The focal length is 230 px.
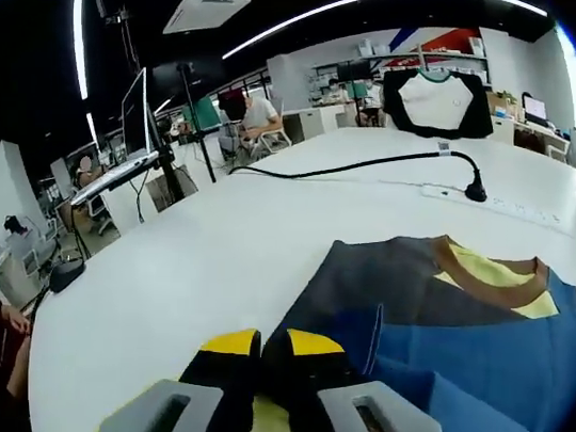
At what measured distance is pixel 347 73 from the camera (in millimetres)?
3050

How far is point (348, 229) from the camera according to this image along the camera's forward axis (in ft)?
0.798

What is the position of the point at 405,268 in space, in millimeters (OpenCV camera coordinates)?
(99, 42, 165)

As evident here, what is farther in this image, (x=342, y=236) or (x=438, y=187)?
(x=438, y=187)

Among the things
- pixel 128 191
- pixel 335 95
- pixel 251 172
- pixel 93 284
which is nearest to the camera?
pixel 93 284

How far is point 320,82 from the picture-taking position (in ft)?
16.905

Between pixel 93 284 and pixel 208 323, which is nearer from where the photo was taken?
pixel 208 323

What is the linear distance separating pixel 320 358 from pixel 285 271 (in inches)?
5.14

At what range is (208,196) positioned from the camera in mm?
444

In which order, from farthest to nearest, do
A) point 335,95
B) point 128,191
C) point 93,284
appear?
point 335,95
point 128,191
point 93,284

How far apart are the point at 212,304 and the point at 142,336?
0.078m

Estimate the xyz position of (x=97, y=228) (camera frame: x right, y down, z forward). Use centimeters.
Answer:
(-314.1, 16.5, 273.1)

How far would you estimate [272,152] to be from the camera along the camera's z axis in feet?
7.054

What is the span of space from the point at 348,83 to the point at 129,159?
367.0 centimetres

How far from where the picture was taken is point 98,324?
163mm

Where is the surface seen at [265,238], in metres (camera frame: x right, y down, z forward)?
(-0.027, 0.026, 0.263)

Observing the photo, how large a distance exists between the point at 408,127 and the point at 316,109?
2.624 metres

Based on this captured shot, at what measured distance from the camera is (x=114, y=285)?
0.742 ft

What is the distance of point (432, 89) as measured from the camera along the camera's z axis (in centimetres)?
66.8

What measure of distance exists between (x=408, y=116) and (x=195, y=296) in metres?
0.928

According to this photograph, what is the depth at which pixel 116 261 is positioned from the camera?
0.282m

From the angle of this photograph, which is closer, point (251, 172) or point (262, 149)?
point (251, 172)

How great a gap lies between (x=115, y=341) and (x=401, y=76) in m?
1.146
